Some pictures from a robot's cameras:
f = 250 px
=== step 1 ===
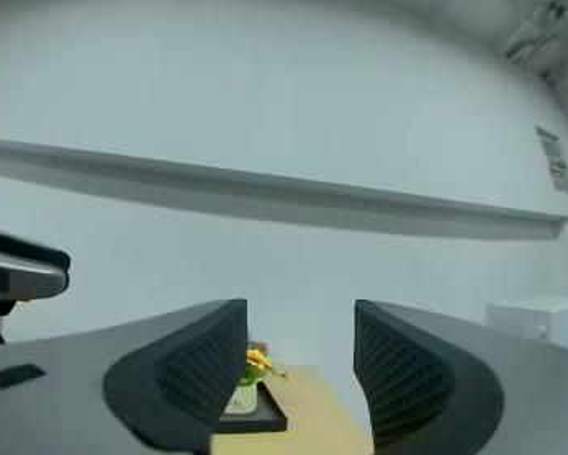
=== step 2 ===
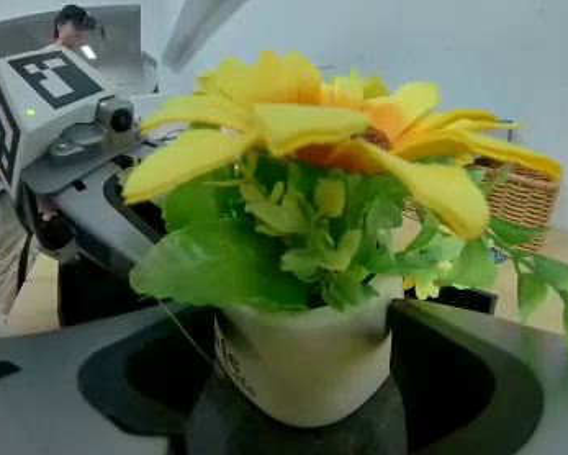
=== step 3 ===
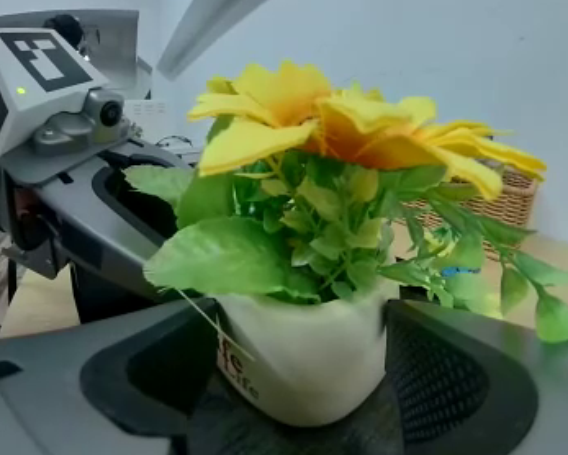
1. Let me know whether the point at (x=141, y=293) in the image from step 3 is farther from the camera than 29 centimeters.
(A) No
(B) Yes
A
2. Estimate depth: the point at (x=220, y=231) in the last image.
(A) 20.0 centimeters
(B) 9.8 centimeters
B
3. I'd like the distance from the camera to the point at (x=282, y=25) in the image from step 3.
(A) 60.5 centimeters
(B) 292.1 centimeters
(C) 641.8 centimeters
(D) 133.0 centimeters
A
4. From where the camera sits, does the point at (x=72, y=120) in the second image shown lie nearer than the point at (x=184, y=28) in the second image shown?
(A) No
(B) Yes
B
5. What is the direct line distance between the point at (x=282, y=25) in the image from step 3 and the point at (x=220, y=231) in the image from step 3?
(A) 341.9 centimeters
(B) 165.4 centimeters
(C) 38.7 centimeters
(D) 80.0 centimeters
D
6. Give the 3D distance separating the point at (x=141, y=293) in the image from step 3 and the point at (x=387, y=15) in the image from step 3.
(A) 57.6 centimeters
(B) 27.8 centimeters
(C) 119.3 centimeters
A
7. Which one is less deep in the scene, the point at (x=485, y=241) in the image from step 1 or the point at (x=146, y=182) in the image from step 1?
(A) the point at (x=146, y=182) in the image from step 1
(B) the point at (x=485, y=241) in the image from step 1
A
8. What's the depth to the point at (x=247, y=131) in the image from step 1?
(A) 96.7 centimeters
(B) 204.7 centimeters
A
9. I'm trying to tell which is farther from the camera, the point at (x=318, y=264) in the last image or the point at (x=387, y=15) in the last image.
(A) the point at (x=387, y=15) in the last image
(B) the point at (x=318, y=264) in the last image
A
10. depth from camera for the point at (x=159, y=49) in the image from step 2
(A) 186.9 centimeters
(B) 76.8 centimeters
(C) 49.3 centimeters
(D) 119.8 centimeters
A
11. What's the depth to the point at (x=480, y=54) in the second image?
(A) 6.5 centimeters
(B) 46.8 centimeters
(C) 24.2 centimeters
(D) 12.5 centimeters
C
